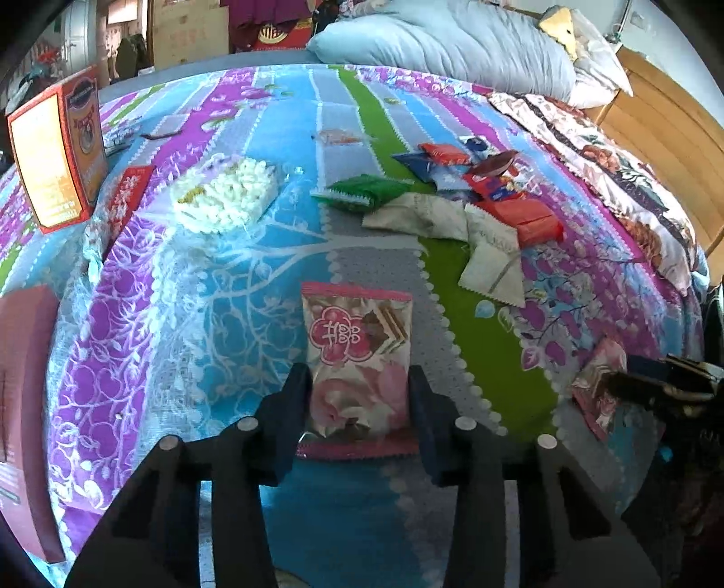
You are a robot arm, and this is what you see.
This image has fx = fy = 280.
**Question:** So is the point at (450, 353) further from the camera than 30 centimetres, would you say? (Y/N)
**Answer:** N

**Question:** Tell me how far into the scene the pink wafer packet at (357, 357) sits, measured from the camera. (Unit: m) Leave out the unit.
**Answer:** 0.105

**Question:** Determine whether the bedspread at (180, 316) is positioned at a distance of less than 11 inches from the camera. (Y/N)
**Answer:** Y

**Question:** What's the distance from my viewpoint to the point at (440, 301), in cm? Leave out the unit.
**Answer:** 16.1

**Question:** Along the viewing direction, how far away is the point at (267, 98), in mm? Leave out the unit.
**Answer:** 325

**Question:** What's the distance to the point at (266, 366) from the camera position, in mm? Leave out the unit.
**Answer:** 122

